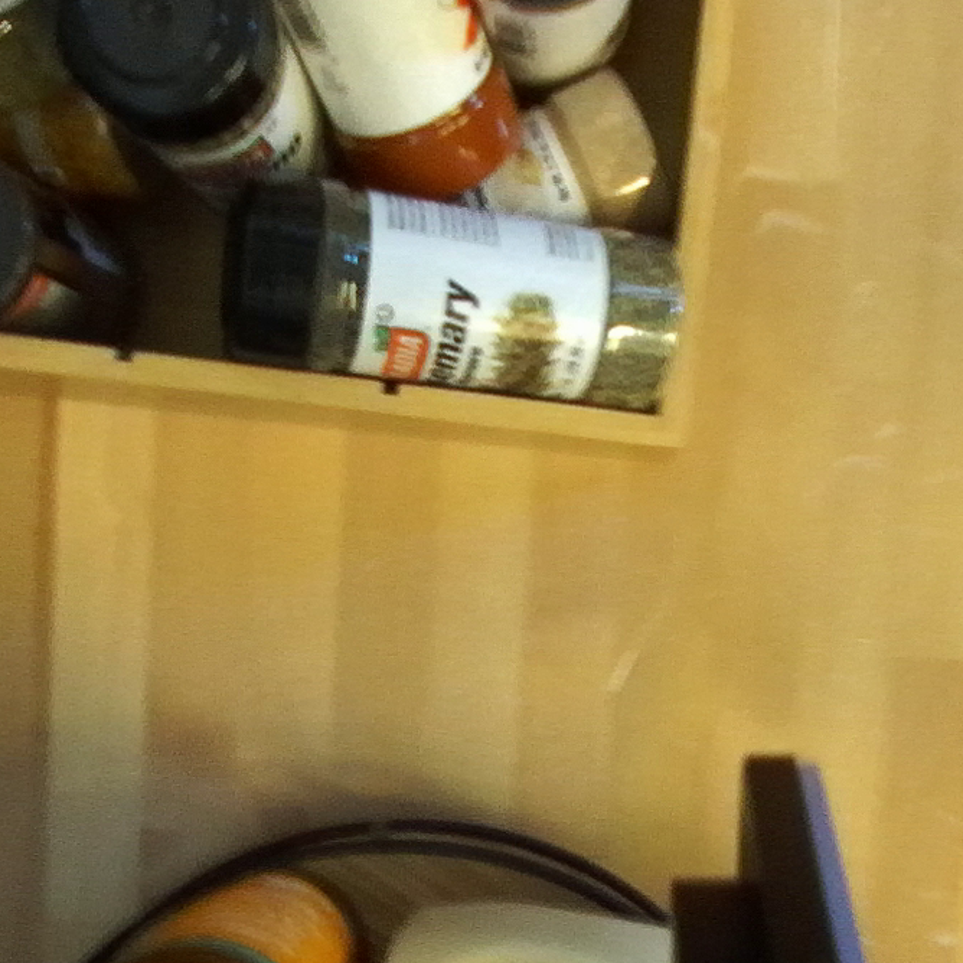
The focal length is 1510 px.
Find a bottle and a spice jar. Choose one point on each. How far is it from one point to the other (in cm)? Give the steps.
Bottle: pixel (414, 116), depth ≈ 35.4 cm
Spice jar: pixel (405, 289), depth ≈ 34.9 cm
Gap in the image plane ≈ 4.2 cm
Depth gap = 35.4 - 34.9 = 0.5 cm
Total distance = sqrt(gap in the image plane^2 + depth gap^2) = sqrt(4.2^2 + 0.5^2) = 4.2 cm
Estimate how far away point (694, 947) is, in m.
0.129
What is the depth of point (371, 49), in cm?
34.0
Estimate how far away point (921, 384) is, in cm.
44.7
